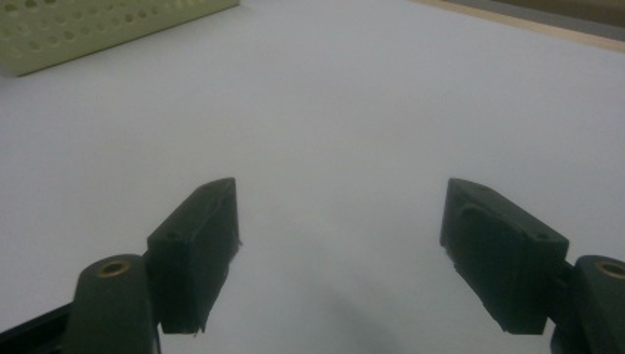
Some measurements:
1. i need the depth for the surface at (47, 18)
29.0 cm.
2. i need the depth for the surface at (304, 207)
18.5 cm.
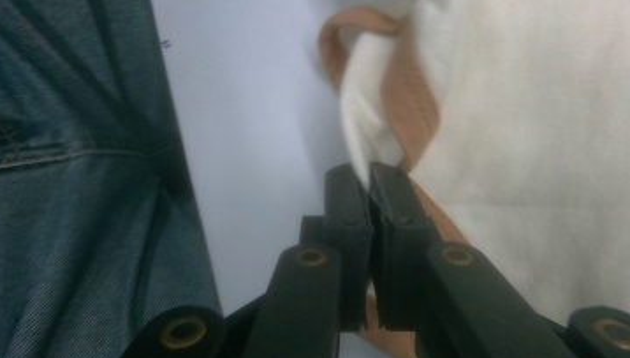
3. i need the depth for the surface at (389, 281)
7.6 cm.
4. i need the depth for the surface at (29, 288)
17.1 cm.
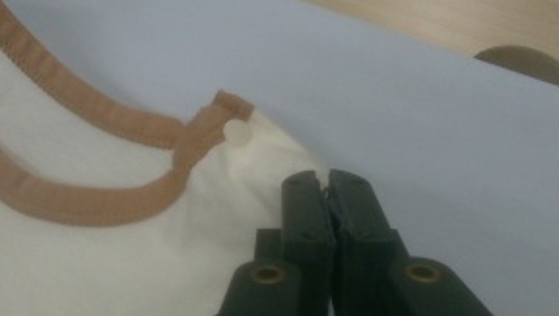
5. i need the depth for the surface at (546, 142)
14.9 cm.
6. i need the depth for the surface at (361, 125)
15.8 cm.
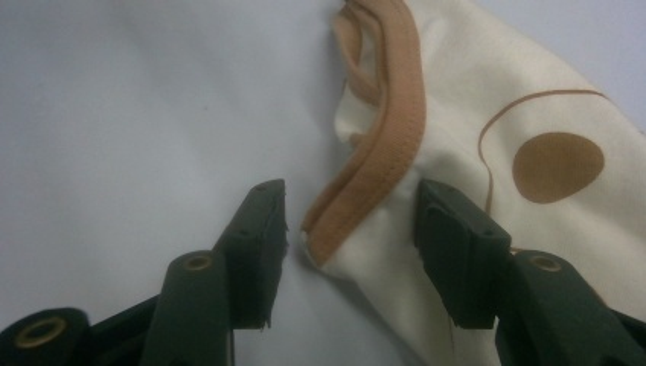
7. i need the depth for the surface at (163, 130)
13.2 cm.
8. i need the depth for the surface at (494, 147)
9.2 cm.
